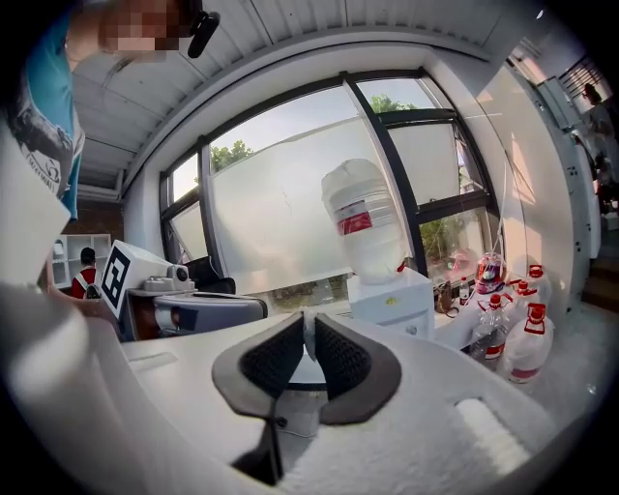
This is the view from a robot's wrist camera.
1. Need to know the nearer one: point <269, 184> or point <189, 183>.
point <269, 184>
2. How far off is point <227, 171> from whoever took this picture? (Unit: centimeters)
125.4
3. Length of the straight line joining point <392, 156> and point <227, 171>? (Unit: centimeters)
144.9
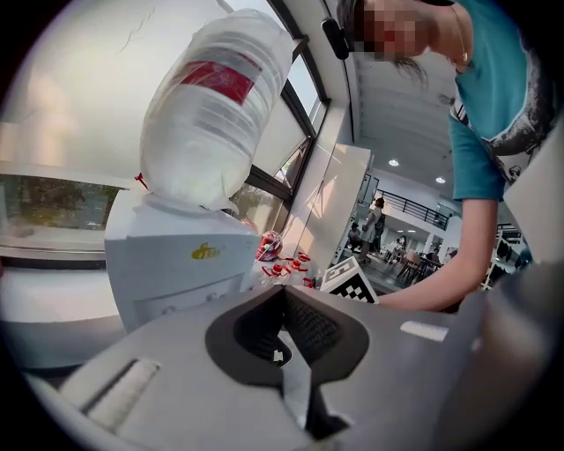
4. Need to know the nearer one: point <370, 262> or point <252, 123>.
point <252, 123>
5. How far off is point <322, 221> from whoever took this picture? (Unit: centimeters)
138.5
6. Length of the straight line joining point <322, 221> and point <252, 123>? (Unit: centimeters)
127.7
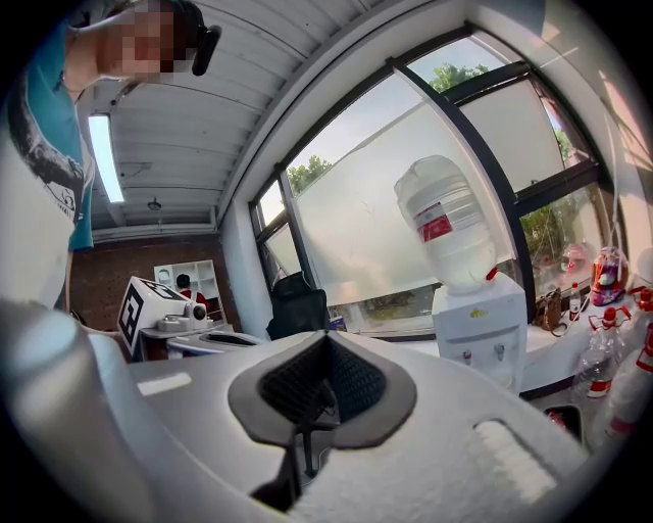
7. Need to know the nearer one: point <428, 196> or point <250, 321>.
point <428, 196>
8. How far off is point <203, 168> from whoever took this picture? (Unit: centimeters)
159.1
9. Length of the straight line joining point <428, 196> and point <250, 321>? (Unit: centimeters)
265.9
